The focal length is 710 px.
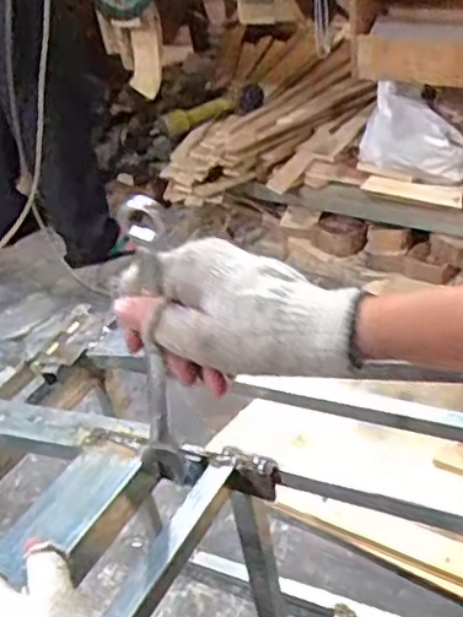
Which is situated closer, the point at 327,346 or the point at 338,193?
the point at 327,346

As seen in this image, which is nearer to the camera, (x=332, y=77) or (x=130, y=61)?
(x=130, y=61)

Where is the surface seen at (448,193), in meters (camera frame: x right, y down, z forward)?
(0.426, -0.225, 1.387)

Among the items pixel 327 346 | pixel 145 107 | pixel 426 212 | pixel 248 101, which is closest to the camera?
pixel 327 346

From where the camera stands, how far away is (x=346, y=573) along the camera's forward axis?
35.08 inches

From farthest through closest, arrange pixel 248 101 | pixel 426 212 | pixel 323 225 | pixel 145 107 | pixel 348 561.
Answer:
pixel 145 107, pixel 248 101, pixel 323 225, pixel 426 212, pixel 348 561

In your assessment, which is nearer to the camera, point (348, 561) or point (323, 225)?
point (348, 561)

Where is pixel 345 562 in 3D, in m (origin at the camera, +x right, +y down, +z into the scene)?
(0.151, 0.336, 0.908)

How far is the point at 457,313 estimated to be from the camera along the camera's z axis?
394mm

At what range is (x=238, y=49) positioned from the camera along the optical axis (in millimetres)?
2391

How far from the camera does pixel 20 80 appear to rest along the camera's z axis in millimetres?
1452

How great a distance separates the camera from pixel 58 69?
1.864 metres

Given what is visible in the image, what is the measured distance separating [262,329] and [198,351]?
1.57 inches

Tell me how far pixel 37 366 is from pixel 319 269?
0.982 meters

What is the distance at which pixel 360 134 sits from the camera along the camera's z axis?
1585mm

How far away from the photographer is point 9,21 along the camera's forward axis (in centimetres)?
143.1

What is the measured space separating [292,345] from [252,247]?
130.1 cm

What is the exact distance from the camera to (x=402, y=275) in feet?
4.766

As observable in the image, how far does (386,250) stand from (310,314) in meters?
1.146

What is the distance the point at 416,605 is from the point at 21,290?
1.129 meters

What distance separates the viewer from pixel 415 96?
4.545ft

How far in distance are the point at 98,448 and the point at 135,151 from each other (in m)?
1.335

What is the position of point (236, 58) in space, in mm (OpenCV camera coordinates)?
(20, -826, 2419)
